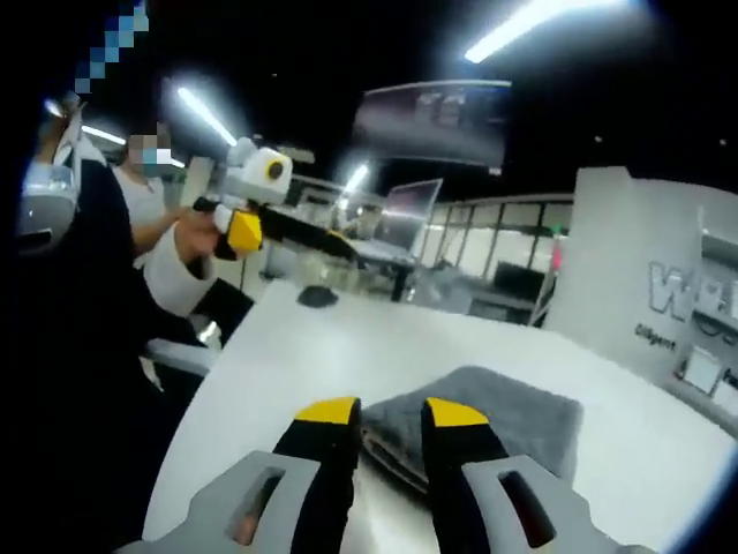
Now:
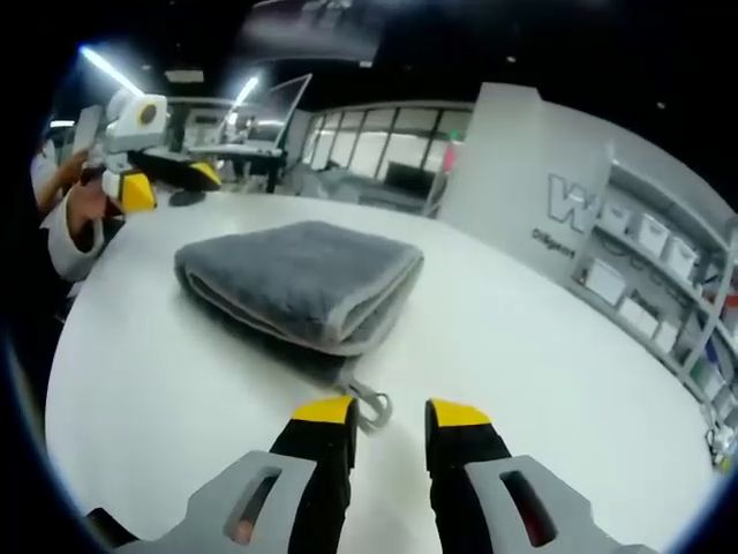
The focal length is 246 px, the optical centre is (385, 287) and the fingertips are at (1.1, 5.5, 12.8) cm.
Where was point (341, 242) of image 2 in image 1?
[514, 400]
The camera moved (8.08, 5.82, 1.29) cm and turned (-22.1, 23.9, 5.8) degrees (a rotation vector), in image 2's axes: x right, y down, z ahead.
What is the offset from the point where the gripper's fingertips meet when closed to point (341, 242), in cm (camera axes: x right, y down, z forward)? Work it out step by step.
Same point in image 1: (514, 400)
Lens distortion: too large to triangulate
Depth ≈ 23.2 cm
Right of the camera = (x - centre x) × depth / focal length = (341 - 385) × 23.2 / 246 = -4.1 cm
Down from the camera = (y - centre y) × depth / focal length = (242 - 287) × 23.2 / 246 = -4.2 cm
From the fingertips = (right, down, depth) - fingertips = (-4.1, -4.2, 23.2) - (1.1, 5.5, 12.8) = (-5.2, -9.7, 10.4) cm
Between the fingers? no
